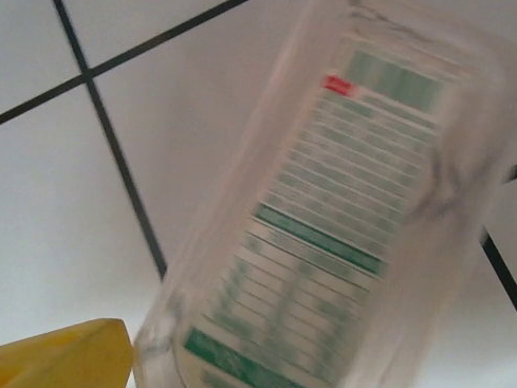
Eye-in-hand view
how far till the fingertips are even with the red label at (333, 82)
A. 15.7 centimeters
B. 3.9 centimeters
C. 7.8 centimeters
C
